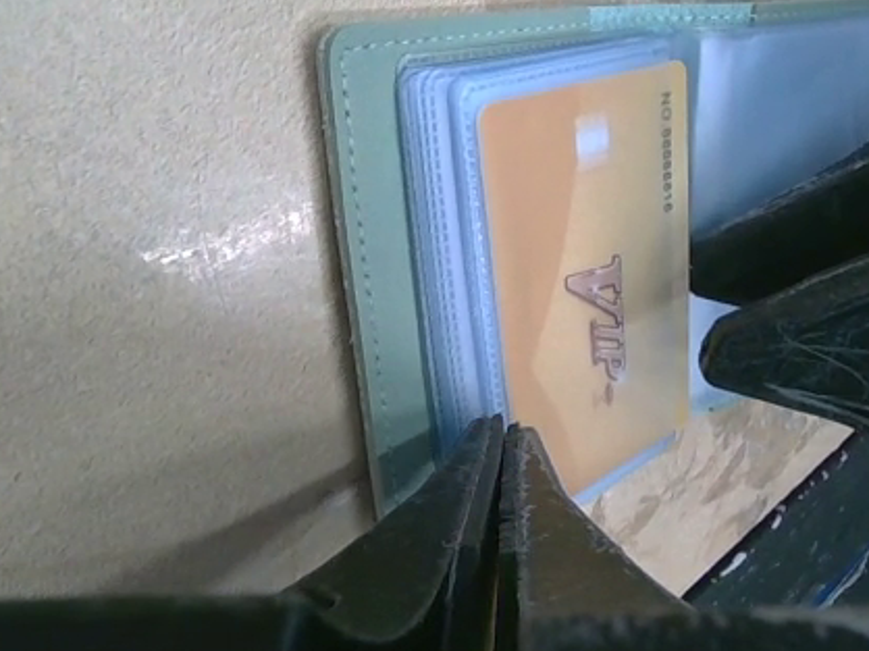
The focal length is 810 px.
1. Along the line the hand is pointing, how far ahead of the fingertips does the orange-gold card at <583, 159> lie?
about 4.0 centimeters
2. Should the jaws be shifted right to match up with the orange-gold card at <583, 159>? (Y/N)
Y
